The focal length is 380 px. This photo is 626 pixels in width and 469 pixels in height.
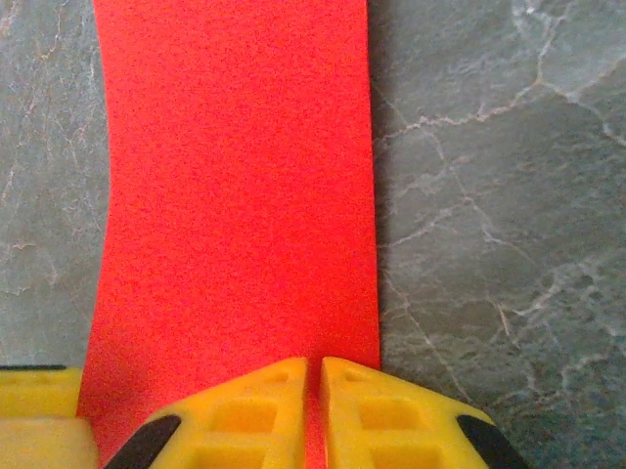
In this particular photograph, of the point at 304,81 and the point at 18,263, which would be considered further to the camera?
the point at 18,263

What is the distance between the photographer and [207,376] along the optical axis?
110 mm

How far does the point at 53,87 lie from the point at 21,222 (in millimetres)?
72

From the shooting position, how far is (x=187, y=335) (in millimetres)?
112

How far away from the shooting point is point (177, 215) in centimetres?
10.9

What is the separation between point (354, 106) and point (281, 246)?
3.5cm

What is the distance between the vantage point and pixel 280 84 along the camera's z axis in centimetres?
8.3

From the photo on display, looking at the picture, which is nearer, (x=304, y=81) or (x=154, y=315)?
(x=304, y=81)

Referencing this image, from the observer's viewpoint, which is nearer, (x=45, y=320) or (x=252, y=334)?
(x=252, y=334)

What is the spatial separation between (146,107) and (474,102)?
0.291ft

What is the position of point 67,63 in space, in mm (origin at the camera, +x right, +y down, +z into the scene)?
(-89, -60, 135)

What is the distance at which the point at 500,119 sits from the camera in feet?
0.21

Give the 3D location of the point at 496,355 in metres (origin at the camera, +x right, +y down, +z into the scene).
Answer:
(0.033, 0.023, 0.071)

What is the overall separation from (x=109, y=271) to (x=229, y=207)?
0.06 m

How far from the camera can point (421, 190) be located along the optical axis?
0.07m

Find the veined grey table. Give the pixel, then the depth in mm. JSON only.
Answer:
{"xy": [489, 195], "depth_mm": 67}

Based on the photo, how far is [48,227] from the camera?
0.16 meters

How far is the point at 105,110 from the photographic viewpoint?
0.13 meters
